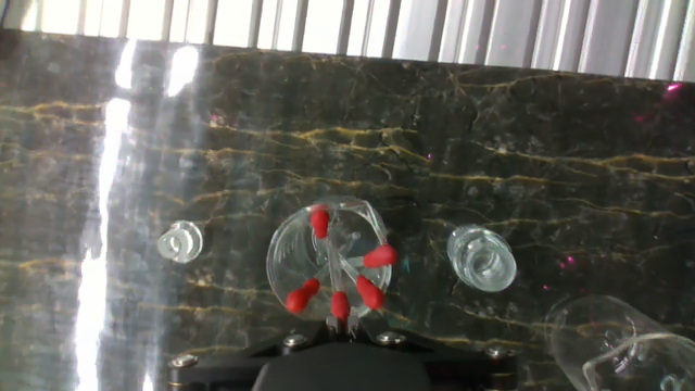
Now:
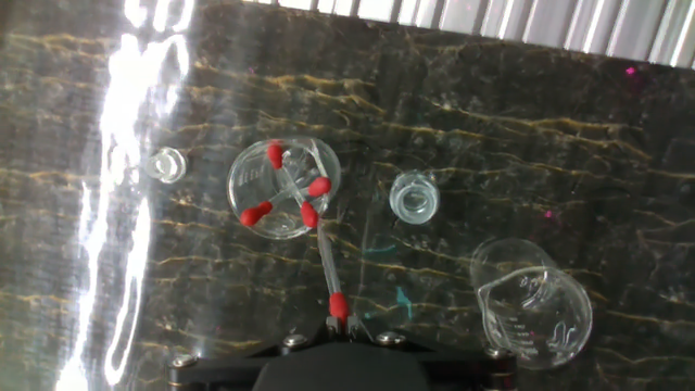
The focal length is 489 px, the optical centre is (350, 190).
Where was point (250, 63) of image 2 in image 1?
[272, 119]
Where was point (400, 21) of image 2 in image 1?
[440, 59]
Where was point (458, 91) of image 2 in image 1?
[514, 132]
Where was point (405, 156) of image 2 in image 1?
[459, 210]
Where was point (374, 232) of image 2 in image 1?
[428, 301]
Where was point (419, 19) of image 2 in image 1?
[461, 55]
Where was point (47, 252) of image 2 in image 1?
[41, 354]
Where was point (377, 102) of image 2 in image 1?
[421, 151]
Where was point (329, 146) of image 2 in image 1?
[369, 204]
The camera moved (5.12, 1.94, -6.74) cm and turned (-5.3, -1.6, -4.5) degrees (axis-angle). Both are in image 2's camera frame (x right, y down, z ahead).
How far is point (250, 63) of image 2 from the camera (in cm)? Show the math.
In image 1: (272, 119)
Lens distortion: small
Without the rotation = (272, 119) rotated by (5.3, 1.6, 4.5) degrees = (292, 67)
Shift in x = 292 - 250 = 42 px
Pixels from centre = 292 - 350 = -58 px
Depth = (focal length * move right - pixels from centre * move ahead) / shift = (489 * 5.12 - (-58) * (-6.74)) / 42 = (2503.68 - 390.92) / 42 = 2112.76 / 42 = 50.3 cm
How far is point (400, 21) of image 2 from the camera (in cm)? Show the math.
In image 1: (440, 59)
Lens distortion: small
Without the rotation = (440, 59) rotated by (5.3, 1.6, 4.5) degrees = (469, 17)
Shift in x = 469 - 400 = 69 px
Pixels from centre = 469 - 350 = 119 px
Depth = (focal length * move right - pixels from centre * move ahead) / shift = (489 * 5.12 - 119 * (-6.74)) / 69 = (2503.68 - (-802.06)) / 69 = 3305.74 / 69 = 47.9 cm
